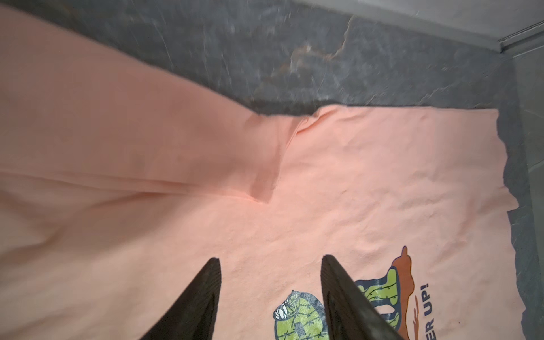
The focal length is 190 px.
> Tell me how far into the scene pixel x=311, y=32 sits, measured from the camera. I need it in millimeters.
From where the picture was taken, pixel x=311, y=32 is about 190 millimeters away.
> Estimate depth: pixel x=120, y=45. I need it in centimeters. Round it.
Measured from the camera, pixel x=120, y=45 is 13 centimeters away.
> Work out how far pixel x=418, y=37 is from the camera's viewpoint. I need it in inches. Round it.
Along the camera's viewing axis, pixel x=418, y=37 is 10 inches out.
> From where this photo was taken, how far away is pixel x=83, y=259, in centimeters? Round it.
From where the picture was taken, pixel x=83, y=259 is about 11 centimeters away.
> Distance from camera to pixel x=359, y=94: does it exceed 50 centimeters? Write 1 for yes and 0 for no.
0
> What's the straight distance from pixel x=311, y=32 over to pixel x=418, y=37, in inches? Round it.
The distance separating pixel x=311, y=32 and pixel x=418, y=37 is roughly 7 inches.
